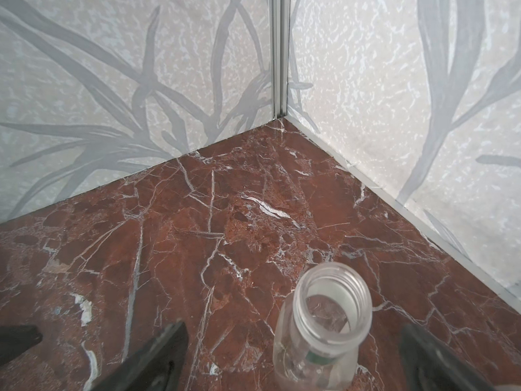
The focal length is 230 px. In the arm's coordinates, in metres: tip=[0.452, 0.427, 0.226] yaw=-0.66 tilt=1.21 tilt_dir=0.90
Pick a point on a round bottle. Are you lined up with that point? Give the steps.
Round bottle: pixel (324, 323)
Where the gripper would land if lowered straight down: (286, 390)
Gap right in the picture ≈ 0.017 m
Gap up in the picture ≈ 0.009 m
Picture right, in the arm's axes = (cos(yaw), sin(yaw)) = (cos(-0.66), sin(-0.66)) = (0.790, -0.613)
Picture up, in the arm's axes = (-sin(yaw), cos(yaw)) = (0.613, 0.790)
Move = gap right × picture right + gap up × picture up = 0.017 × (0.790, -0.613) + 0.009 × (0.613, 0.790) = (0.019, -0.003) m
Goal = tip + move = (0.452, 0.427) + (0.019, -0.003) = (0.471, 0.424) m
Length of the move = √(0.019² + (-0.003)²) = 0.019 m
Lined up (within 0.02 m)? 0.019 < 0.02, so yes
